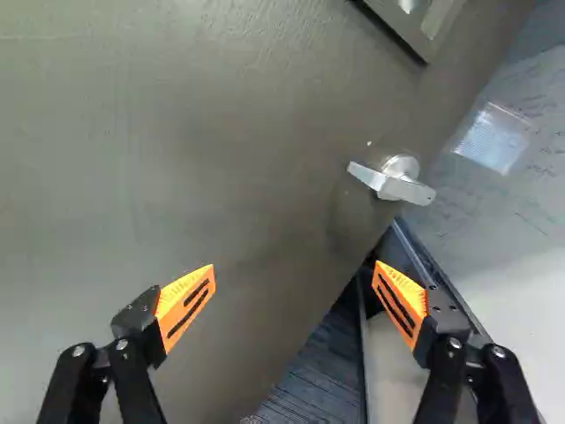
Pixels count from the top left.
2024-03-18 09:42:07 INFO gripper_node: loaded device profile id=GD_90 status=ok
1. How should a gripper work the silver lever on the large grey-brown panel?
Grip the lever's arm and turn it gently before pushing or pulling the panel.
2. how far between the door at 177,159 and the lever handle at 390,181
26.2 centimeters
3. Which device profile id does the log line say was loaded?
The loaded device profile id is GD_90.
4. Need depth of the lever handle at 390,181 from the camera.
28.1 centimeters
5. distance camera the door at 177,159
22.3 centimeters
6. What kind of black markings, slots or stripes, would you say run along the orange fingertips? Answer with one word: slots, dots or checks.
Slots
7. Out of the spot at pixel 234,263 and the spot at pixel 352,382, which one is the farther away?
the spot at pixel 352,382
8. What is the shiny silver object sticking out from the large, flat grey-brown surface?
It is a metal lever door handle.
